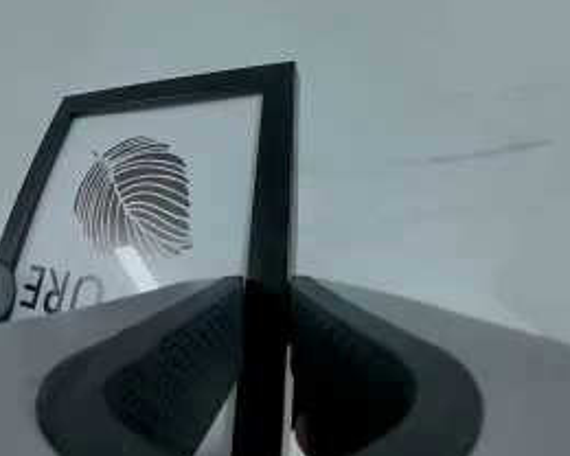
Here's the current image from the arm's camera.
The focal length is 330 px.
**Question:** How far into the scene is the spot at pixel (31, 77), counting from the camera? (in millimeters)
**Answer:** It's about 476 millimeters away.

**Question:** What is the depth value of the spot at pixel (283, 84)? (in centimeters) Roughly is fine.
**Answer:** Approximately 13 centimeters.

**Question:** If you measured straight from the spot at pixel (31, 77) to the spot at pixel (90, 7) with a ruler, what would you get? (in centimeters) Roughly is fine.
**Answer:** approx 18 centimeters

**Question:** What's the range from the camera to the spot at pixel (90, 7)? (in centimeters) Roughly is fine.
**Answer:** Roughly 44 centimeters.

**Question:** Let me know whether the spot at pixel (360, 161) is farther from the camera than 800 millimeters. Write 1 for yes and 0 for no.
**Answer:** 0

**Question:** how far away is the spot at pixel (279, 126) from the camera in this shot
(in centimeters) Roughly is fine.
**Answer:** Maybe 13 centimeters.

